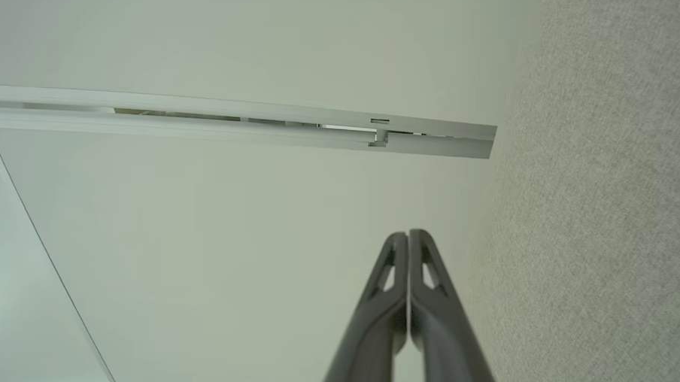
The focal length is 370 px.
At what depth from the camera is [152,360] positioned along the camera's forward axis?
1.156 metres

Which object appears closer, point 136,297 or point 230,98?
point 230,98

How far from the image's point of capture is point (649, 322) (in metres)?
0.151

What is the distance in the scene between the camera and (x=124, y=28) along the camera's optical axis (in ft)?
2.328

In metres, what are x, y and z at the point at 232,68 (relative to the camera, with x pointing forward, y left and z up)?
(0.716, 0.192, 0.220)

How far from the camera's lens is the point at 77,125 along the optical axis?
81.9 cm

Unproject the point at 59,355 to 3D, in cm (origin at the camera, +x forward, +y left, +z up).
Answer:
(117.7, 83.5, -49.2)

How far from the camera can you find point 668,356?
0.138 m

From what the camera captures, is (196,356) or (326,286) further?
(196,356)

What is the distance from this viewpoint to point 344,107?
72.5 centimetres

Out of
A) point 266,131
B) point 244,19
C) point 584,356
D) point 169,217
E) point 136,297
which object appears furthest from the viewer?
point 136,297

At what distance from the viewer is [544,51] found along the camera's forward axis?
288 mm

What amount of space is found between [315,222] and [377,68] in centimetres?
37.5

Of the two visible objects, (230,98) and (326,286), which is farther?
(326,286)

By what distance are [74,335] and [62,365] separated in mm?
171

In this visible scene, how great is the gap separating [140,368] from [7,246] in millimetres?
481

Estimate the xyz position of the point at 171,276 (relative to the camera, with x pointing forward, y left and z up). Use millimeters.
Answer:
(1007, 429, -221)

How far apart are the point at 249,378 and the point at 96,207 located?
2.227ft

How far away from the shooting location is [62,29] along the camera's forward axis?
2.379ft

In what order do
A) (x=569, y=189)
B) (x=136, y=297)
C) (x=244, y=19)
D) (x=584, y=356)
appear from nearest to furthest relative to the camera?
(x=584, y=356)
(x=569, y=189)
(x=244, y=19)
(x=136, y=297)

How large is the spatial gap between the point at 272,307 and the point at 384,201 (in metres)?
0.451

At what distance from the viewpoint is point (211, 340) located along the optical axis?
1116 millimetres

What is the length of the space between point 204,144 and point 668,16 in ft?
2.564
